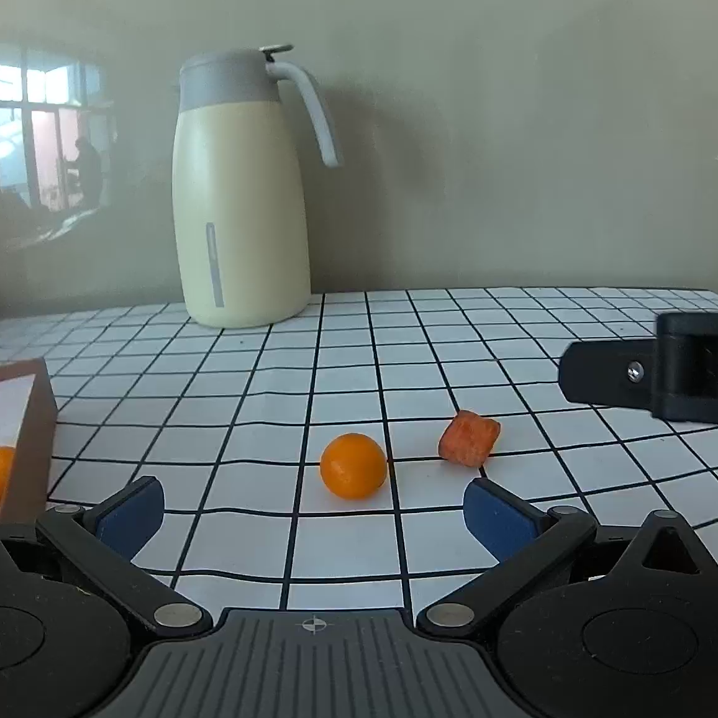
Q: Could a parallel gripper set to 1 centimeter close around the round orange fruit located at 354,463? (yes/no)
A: no
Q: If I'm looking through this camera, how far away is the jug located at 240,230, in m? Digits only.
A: 0.403
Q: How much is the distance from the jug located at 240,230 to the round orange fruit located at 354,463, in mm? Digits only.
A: 272
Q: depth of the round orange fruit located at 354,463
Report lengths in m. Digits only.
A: 0.206
